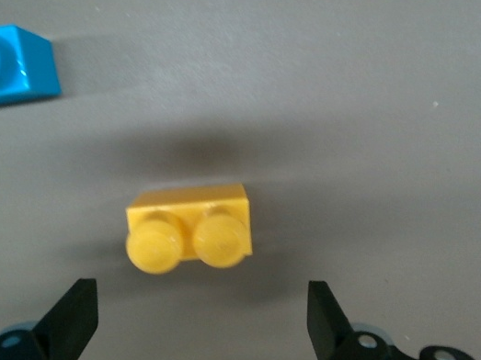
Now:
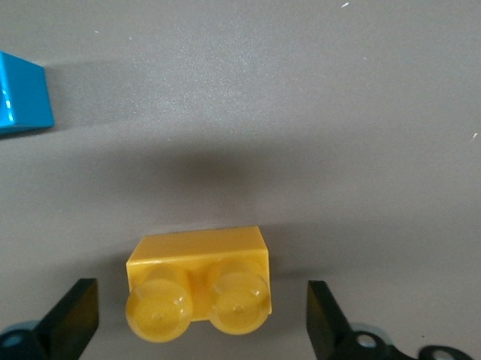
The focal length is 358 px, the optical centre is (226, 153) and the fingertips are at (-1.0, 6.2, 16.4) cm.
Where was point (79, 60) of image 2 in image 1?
[82, 34]
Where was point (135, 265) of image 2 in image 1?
[134, 212]
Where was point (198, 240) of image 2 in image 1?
[189, 194]
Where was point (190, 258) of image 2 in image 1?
[182, 207]
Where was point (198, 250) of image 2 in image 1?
[189, 201]
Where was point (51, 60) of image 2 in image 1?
[58, 34]
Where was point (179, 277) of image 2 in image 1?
[172, 221]
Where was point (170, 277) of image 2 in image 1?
[164, 220]
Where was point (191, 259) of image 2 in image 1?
[183, 208]
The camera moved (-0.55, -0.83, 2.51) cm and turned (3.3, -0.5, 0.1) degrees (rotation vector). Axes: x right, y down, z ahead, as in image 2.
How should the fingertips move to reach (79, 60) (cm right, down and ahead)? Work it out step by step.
Same point in image 1: (82, 34)
Lens distortion: small
Without the rotation = (82, 34) rotated by (-3.3, 0.5, -0.1) degrees = (88, 57)
Disparity in x = 88 - 79 = 9 px, too small to triangulate
Estimated depth ~ 17.9 cm
Right of the camera = (x - centre x) * depth / focal length = (79 - 226) * 17.9 / 358 = -7.3 cm
Down from the camera = (y - centre y) * depth / focal length = (60 - 153) * 17.9 / 358 = -4.6 cm
From the fingertips = (right, down, depth) - fingertips = (-7.3, -4.6, 17.9) - (-1.0, 6.2, 16.4) = (-6.3, -10.8, 1.5) cm
Would closing now pinch that exact spot? no
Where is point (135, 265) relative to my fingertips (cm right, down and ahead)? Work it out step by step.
Same point in image 1: (134, 212)
Lens distortion: small
Without the rotation = (134, 212) rotated by (-3.3, 0.5, -0.1) degrees = (136, 233)
Disparity in y = 233 - 265 = -32 px
Pixels from centre = 233 - 153 = 80 px
Depth = (focal length * move down - pixels from centre * move ahead) / disparity = (358 * (-0.83) - 80 * 2.51) / (-32) = (-297.14 - 200.8) / (-32) = -497.94 / (-32) = 15.6 cm
Right of the camera = (x - centre x) * depth / focal length = (135 - 226) * 15.6 / 358 = -4.0 cm
Down from the camera = (y - centre y) * depth / focal length = (265 - 153) * 15.6 / 358 = 4.9 cm
From the fingertips = (right, down, depth) - fingertips = (-4.0, 4.9, 15.6) - (-1.0, 6.2, 16.4) = (-3.0, -1.3, -0.8) cm
Would closing now pinch that exact spot? maybe
